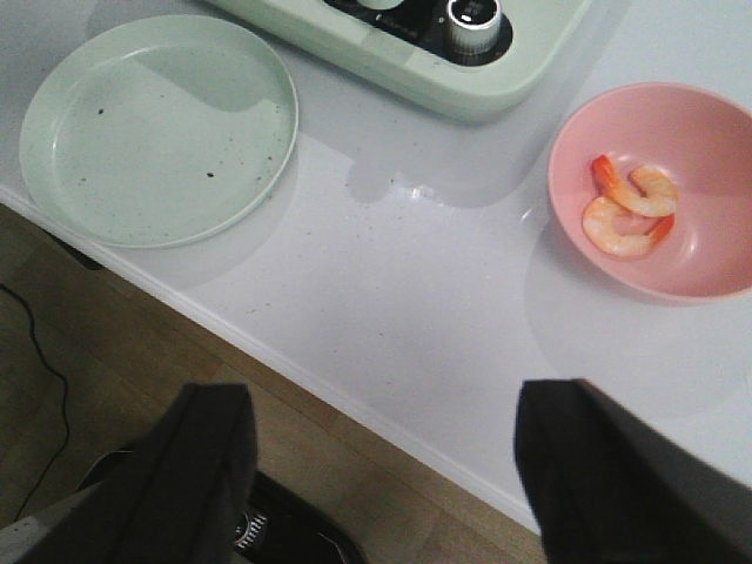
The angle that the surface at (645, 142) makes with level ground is 61°.
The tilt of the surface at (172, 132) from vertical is 88°.
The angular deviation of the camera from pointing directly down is 21°.
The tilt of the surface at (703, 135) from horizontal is 62°.
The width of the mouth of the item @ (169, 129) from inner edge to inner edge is 7 inches.
